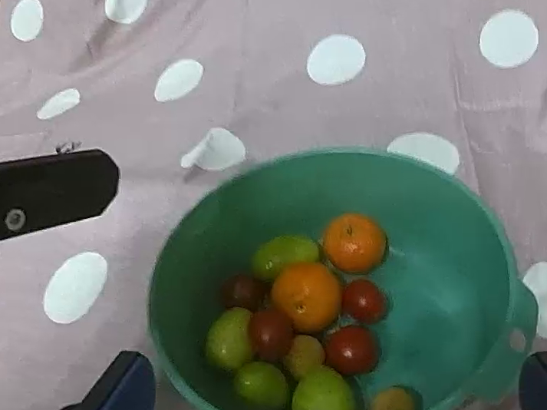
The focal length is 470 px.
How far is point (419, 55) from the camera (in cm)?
50.3
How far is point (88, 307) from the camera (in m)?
0.325
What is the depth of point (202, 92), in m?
0.524
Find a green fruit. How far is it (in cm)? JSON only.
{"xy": [226, 349], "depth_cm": 26.8}
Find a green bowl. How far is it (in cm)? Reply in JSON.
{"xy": [456, 328], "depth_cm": 29.2}
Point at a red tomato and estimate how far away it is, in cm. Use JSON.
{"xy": [350, 349], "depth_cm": 27.3}
